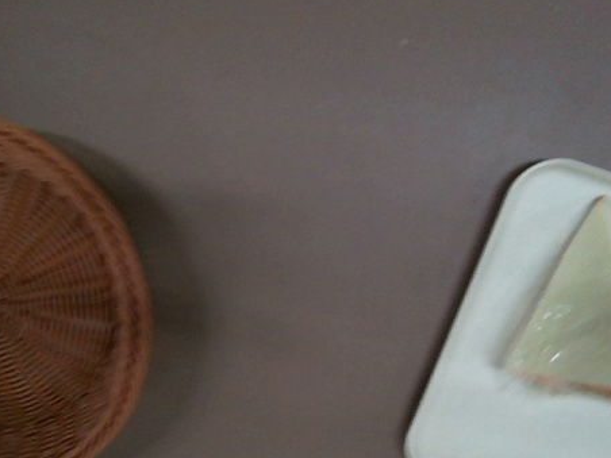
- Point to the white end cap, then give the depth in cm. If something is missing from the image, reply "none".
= none
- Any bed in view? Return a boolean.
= false
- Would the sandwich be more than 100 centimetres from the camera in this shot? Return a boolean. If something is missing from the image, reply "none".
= false
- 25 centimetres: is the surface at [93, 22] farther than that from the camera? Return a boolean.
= true
